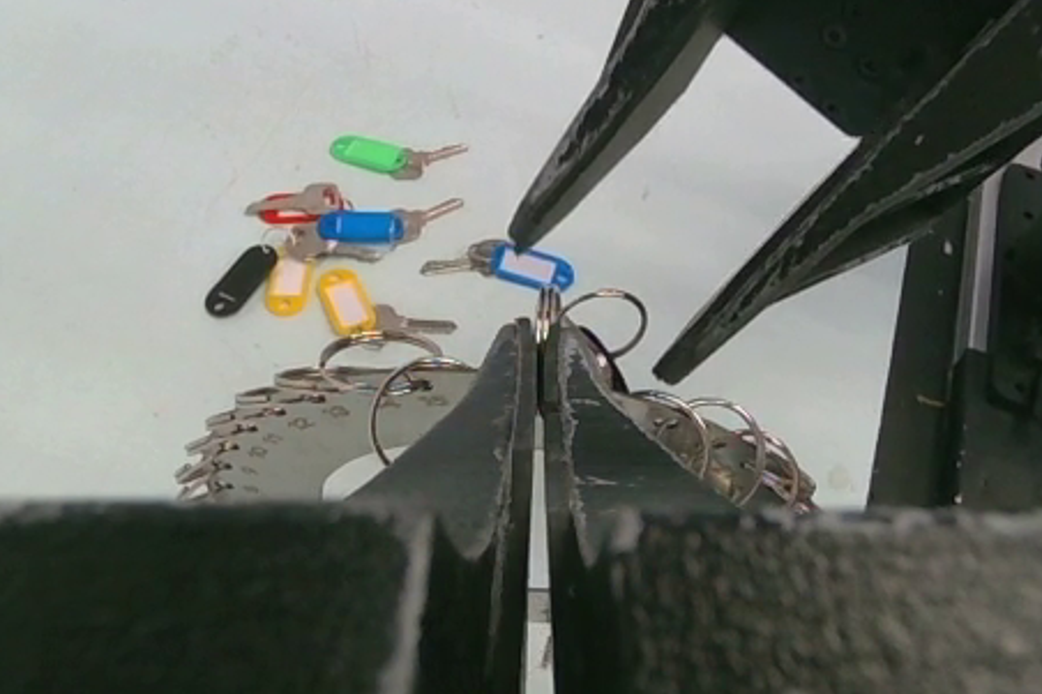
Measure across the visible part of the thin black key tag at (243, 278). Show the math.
True span ≈ 4.7 cm
Edges: (214, 314), (270, 247)
Span in pixels = √((270 - 214)² + (314 - 247)²) = 87 px
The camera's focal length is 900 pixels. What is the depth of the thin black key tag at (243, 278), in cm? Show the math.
Depth = focal length · true span / span in pixels = 900 · 4.7 / 87 = 48.6 cm
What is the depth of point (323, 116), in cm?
57.9
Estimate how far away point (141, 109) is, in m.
0.56
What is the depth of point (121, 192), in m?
0.52
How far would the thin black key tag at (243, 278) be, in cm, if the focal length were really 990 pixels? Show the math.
Depth = focal length · true span / span in pixels = 990 · 4.7 / 87 = 53.5 cm
